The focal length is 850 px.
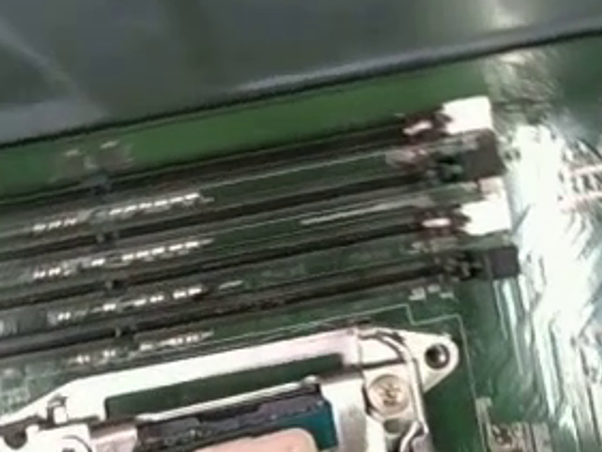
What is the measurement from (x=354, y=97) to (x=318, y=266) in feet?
0.124

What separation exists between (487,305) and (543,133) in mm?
40

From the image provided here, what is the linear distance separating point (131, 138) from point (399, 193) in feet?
0.195

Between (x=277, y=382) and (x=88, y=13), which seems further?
(x=277, y=382)

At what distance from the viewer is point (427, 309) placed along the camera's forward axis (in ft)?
0.622

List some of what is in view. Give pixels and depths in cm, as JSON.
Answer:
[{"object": "case wall", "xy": [208, 22], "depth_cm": 12.1}]

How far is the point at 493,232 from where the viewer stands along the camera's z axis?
0.177m

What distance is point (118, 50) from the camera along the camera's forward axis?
126mm

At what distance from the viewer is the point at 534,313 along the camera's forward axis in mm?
191

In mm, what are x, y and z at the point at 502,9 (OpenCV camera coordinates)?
(36, -39, 156)

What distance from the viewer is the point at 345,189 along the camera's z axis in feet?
0.610

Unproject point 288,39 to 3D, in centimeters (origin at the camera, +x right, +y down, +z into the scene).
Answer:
(-0.2, -3.1, 14.4)

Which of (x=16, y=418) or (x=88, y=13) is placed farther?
(x=16, y=418)

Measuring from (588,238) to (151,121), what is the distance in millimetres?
100

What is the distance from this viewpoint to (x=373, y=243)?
18.7cm

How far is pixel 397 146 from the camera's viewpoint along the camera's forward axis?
7.32 inches

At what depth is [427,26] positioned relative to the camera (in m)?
0.158

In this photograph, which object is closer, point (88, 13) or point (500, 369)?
point (88, 13)
